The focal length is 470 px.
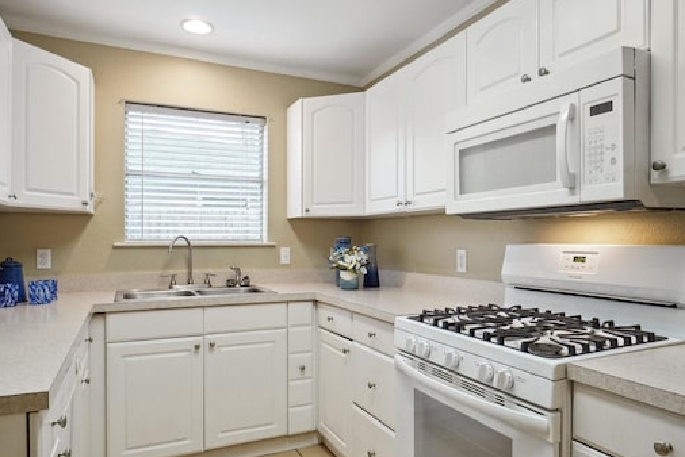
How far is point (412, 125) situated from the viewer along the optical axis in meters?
2.40

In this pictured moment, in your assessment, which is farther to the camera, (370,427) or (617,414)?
(370,427)

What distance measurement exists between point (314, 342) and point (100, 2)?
2.09 metres

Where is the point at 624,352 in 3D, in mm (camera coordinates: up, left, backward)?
(-333, -757, -1248)

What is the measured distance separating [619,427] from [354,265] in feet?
5.98

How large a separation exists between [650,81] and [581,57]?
0.25 metres

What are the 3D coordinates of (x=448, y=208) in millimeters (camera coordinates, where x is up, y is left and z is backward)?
(83, -455, -2010)

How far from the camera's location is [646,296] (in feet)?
4.86

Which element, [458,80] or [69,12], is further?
[69,12]

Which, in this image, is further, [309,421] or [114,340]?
[309,421]

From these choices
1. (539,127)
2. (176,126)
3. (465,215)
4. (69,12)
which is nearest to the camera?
(539,127)

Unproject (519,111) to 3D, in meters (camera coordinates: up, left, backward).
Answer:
(0.41, -0.62, -1.67)

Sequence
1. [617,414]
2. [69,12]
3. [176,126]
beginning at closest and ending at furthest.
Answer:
[617,414], [69,12], [176,126]

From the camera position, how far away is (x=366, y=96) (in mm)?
2910

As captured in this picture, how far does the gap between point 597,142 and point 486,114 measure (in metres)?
0.49

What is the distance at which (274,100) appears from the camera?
3251 millimetres

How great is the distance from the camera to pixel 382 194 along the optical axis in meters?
2.67

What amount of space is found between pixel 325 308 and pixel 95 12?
1.99m

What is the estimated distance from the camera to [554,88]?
5.02ft

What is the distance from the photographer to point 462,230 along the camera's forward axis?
250 centimetres

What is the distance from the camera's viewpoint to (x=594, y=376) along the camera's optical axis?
1.09 metres

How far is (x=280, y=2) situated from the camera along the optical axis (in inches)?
93.9

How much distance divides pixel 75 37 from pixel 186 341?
187 centimetres
